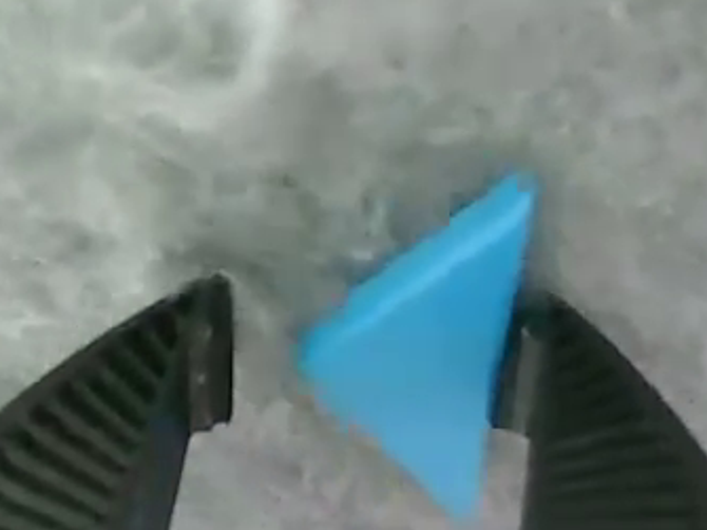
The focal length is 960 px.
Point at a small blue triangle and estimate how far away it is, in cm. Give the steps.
Position in the image: (399, 364)
Endpoints: (332, 315), (504, 348)
Size in the image = sqrt((504 - 332)^2 + (348 - 315)^2) = 175 px
Physical size: about 2.2 cm
Distance = focal length * physical size / size in the image = 960 * 2.2 / 175 = 12.1 cm
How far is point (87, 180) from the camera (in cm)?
11.6
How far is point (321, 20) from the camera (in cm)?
10.7
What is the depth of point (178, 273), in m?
0.121
